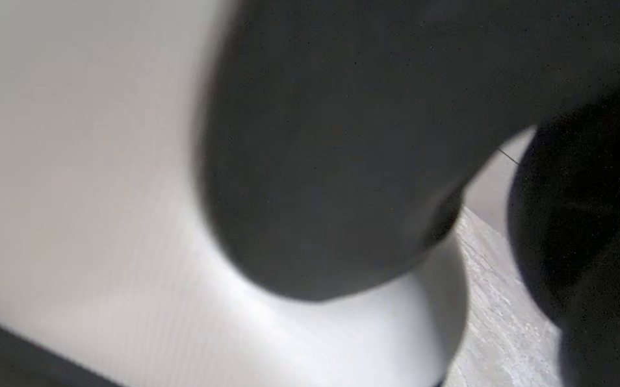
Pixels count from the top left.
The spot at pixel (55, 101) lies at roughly 40 millimeters from the camera.
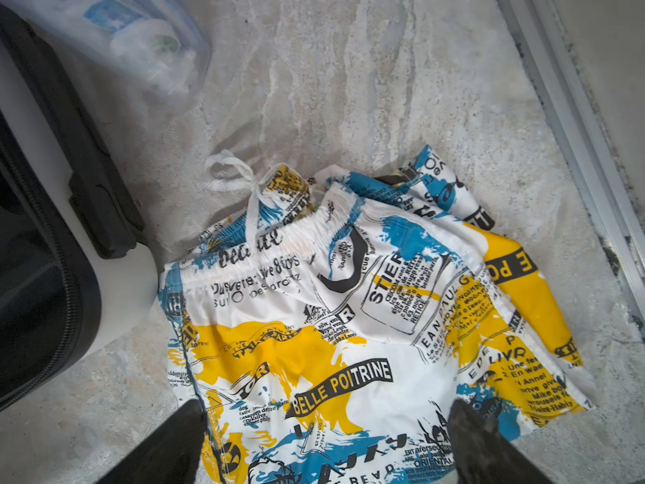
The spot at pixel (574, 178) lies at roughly 221 millimeters from the camera.
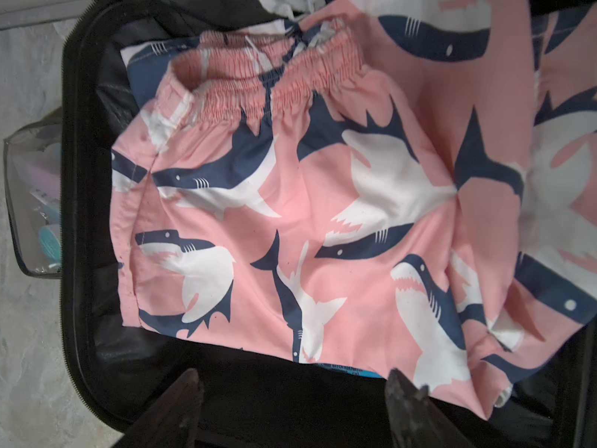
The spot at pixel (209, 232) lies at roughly 214 millimeters from the camera.
